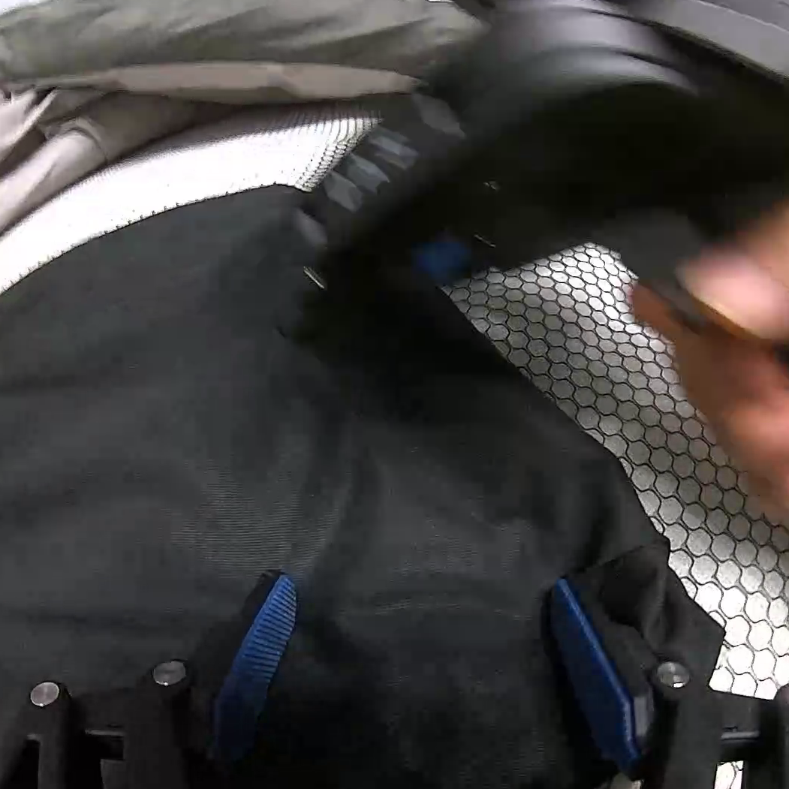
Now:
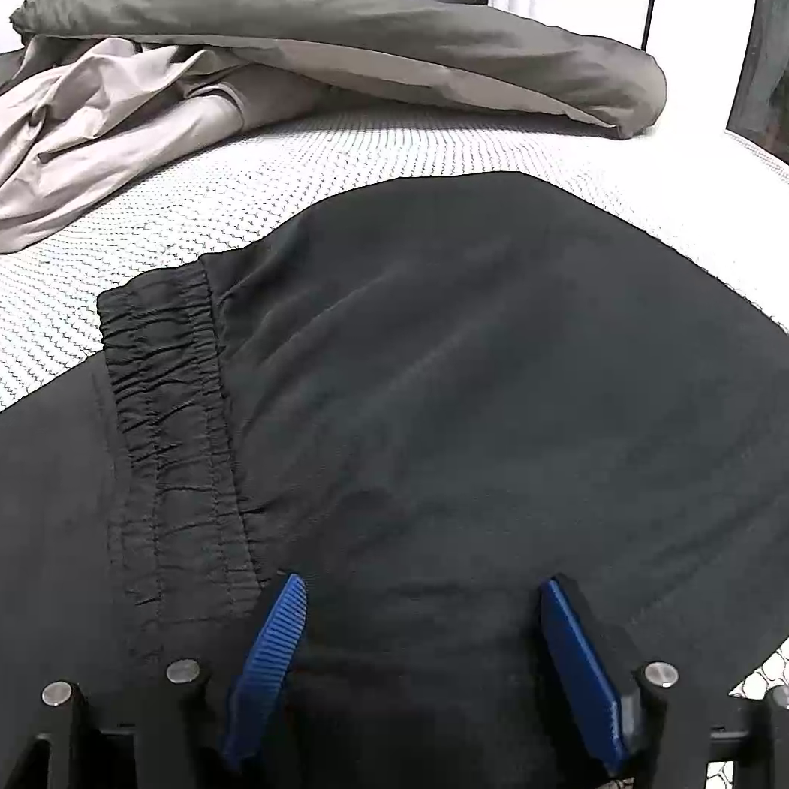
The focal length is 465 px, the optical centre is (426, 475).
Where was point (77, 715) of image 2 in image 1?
on the gripper
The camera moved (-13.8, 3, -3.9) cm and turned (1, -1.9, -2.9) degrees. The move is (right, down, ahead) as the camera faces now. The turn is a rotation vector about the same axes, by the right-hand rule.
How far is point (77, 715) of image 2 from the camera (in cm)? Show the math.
Same point in image 1: it moves with the camera, so can't triangulate
Estimated depth: about 5.6 cm
